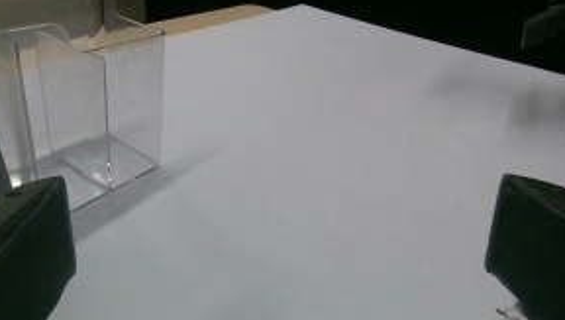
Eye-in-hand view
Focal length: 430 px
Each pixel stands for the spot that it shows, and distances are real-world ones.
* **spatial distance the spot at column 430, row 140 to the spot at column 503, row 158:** 6 centimeters
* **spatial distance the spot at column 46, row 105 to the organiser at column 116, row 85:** 4 centimeters
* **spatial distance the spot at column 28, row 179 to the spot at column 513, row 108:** 45 centimeters
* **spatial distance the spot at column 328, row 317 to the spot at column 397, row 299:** 4 centimeters
